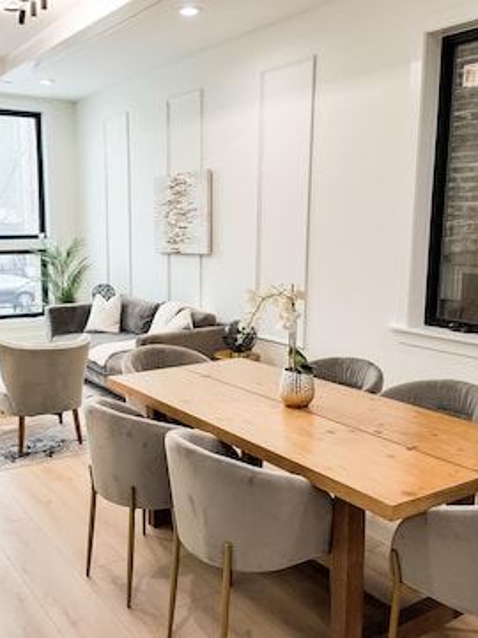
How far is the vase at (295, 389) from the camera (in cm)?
262.9
